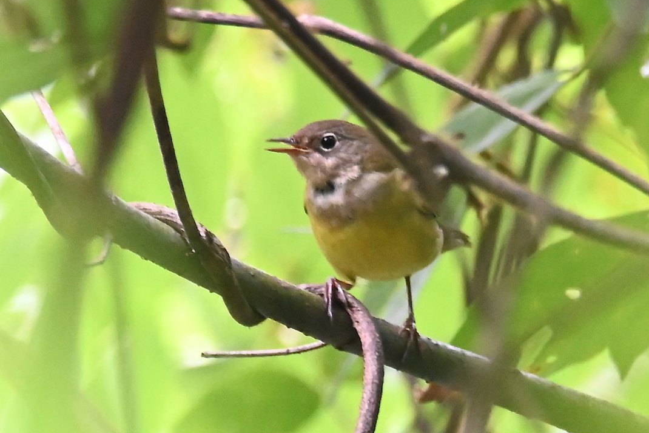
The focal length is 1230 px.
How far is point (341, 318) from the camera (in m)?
0.280
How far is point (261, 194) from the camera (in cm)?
44.1
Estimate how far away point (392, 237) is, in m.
0.421
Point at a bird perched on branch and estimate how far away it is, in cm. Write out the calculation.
Position in the image: (364, 207)
Edges: (306, 126), (417, 334)
Size in the image = √((417 − 306)² + (334 − 126)²) = 236 px
True size ≈ 8.3 cm
Depth = focal length × true size ÷ size in the image = 1230 × 8.3 ÷ 236 = 43.3 cm
